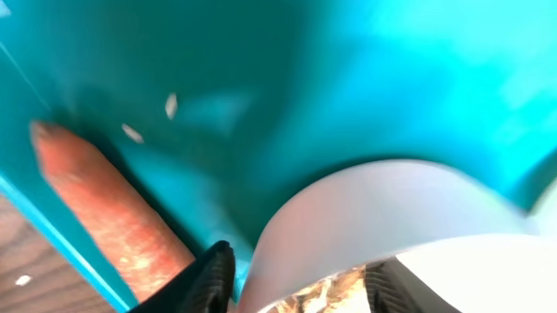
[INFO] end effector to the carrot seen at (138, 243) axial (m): 0.006
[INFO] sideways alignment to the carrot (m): left: 0.053
